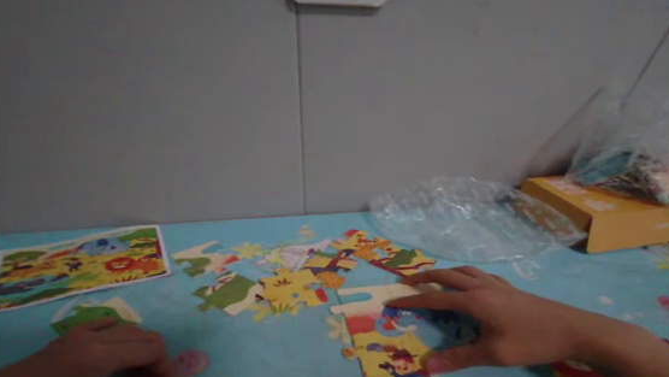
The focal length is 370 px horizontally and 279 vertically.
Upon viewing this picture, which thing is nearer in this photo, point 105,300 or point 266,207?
point 105,300

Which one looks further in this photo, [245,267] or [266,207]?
[266,207]

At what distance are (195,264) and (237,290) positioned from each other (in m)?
0.072

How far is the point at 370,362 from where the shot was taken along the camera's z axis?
0.268 meters

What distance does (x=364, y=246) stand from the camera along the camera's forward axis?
428 millimetres

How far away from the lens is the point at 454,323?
12.19 inches

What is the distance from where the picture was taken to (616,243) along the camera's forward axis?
0.428m

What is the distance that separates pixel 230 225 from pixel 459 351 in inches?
13.30

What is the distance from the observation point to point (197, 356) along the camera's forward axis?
0.896 feet

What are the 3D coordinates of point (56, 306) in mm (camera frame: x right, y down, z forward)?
(-260, 145, 329)

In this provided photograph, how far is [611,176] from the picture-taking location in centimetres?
47.2

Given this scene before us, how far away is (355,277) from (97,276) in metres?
0.264

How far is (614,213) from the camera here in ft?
1.387

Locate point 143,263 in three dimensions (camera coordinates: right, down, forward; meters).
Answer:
(-0.206, 0.108, 0.389)

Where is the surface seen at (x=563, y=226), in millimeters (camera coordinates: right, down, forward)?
(257, 58, 413)

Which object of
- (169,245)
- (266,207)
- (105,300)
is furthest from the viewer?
(266,207)

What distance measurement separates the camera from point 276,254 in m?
0.412

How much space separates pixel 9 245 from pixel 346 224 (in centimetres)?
40.1

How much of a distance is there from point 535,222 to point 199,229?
41.1 cm

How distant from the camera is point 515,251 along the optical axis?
1.324 ft

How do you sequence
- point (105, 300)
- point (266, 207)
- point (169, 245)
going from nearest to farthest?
point (105, 300), point (169, 245), point (266, 207)

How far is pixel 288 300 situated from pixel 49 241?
0.321 metres
